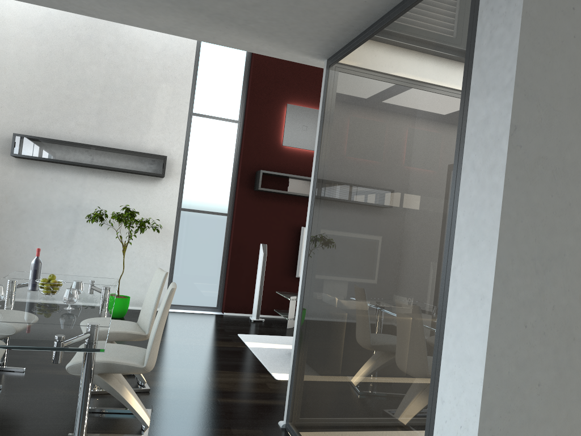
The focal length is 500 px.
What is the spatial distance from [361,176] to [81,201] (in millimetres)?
5469

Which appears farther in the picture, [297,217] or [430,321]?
[297,217]

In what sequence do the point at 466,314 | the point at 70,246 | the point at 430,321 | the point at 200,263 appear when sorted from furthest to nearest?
1. the point at 200,263
2. the point at 70,246
3. the point at 430,321
4. the point at 466,314

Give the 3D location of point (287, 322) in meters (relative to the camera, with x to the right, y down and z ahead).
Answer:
(-0.04, 1.52, 7.31)

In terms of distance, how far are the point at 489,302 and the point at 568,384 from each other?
0.47 m

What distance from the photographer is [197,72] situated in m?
7.88

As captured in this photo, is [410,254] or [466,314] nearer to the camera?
[466,314]

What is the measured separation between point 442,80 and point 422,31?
362 millimetres

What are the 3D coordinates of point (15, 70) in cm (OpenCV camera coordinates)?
(-379, -203, 692)

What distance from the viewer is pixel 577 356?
6.15 ft

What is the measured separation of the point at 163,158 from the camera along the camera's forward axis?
7.23m

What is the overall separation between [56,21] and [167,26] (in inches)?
183

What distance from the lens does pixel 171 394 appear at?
4047 mm

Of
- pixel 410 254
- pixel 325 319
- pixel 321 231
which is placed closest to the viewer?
pixel 410 254

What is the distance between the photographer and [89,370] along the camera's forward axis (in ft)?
9.80

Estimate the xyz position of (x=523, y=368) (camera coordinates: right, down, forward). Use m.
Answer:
(0.83, 0.54, 1.80)

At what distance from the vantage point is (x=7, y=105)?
6898 mm

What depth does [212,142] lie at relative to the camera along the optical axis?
796 centimetres

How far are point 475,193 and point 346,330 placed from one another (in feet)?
4.11

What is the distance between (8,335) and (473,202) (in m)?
2.29

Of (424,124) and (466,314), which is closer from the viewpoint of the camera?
(466,314)

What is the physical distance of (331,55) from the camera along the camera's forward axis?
360 cm

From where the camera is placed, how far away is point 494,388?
1766mm
